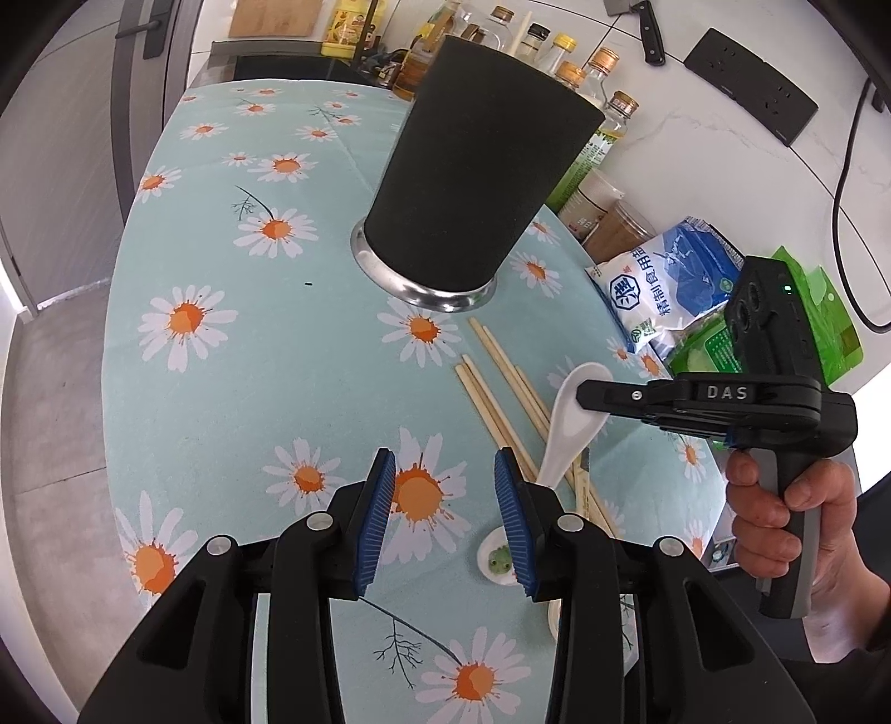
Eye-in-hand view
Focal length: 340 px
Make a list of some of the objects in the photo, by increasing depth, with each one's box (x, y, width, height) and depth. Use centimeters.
black cylindrical container: [364, 37, 240, 255], 14.0 cm
wooden chopstick: [462, 354, 76, 128], 19.7 cm
wooden chopstick: [454, 364, 54, 85], 21.0 cm
glass bottle: [546, 91, 92, 122], 28.6 cm
blue white salt bag: [589, 217, 154, 142], 31.7 cm
spice jar: [582, 200, 75, 63], 33.4 cm

